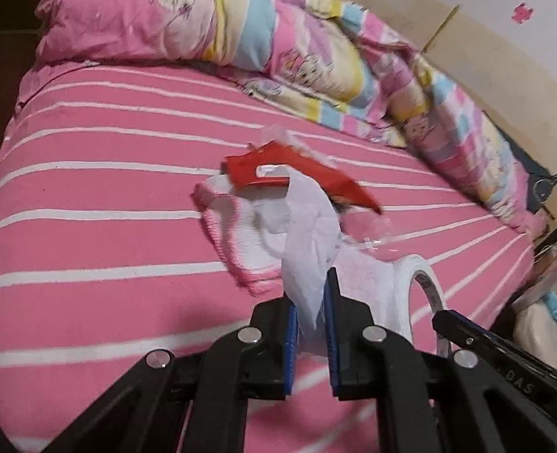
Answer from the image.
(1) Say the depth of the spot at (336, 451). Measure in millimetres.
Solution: Roughly 221 millimetres.
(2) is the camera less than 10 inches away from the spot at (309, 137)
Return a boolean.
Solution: False
